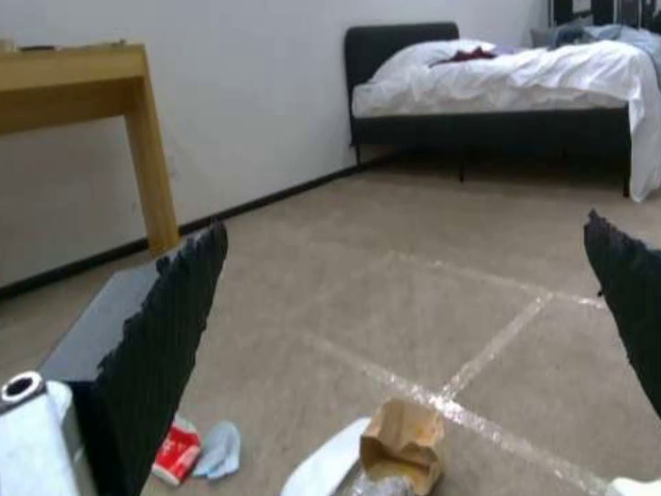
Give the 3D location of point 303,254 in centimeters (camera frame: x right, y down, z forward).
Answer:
(-11.5, 2.1, 206.0)

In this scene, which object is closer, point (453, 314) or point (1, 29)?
point (453, 314)

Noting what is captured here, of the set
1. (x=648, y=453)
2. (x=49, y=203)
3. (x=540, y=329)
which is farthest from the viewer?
(x=49, y=203)

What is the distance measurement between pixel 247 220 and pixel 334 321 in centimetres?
144.1

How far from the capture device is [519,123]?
2376 mm

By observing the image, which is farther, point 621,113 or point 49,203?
point 49,203

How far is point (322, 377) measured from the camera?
119.8 cm

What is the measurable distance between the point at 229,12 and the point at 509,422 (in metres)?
2.480

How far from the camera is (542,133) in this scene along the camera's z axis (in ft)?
7.514

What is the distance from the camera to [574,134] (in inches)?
85.15

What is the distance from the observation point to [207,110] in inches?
106.54

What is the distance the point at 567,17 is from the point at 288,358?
5399 millimetres

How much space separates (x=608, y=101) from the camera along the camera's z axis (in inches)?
78.01

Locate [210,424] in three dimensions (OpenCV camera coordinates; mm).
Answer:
(-289, 324, 1118)

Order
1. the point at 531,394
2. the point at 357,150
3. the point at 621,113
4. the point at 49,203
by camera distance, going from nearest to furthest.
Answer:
1. the point at 531,394
2. the point at 621,113
3. the point at 49,203
4. the point at 357,150

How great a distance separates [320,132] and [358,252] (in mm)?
1421

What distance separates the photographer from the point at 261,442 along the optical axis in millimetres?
1029

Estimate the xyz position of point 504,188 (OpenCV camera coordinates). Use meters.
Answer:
(1.005, -0.258, 2.448)

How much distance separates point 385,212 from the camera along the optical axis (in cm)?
244.5

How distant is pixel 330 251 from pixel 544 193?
118.1cm

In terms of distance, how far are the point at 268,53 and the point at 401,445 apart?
8.112 feet

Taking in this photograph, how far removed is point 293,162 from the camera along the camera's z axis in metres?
3.108

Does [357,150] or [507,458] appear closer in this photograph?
[507,458]
